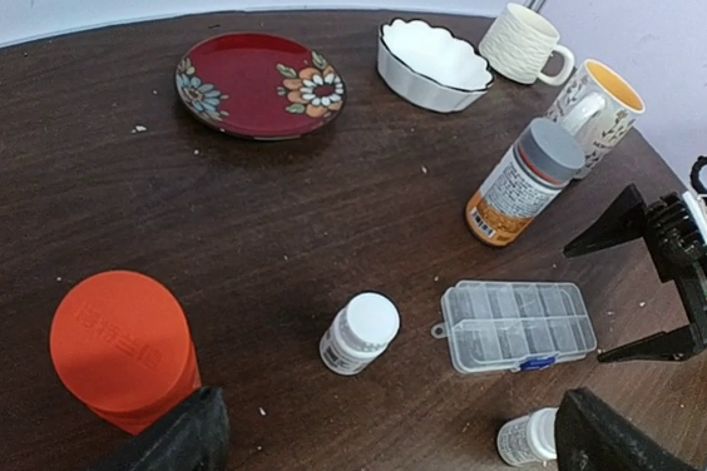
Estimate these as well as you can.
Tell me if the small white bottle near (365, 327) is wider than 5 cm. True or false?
False.
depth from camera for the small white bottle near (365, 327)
8.2 in.
